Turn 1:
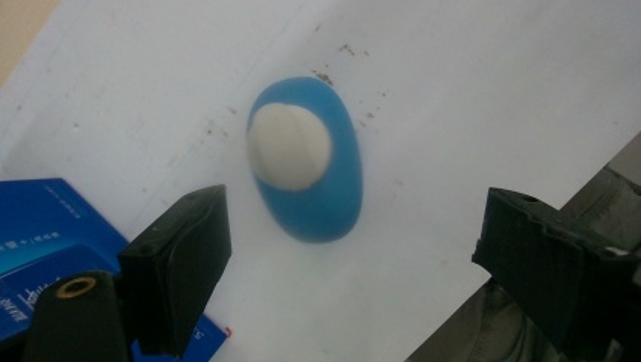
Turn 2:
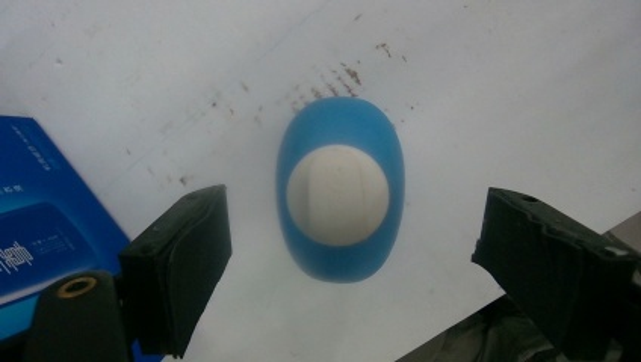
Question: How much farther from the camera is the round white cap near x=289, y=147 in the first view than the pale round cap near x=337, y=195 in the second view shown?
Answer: 2.4 cm

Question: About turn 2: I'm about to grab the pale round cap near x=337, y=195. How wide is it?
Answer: 3.3 cm

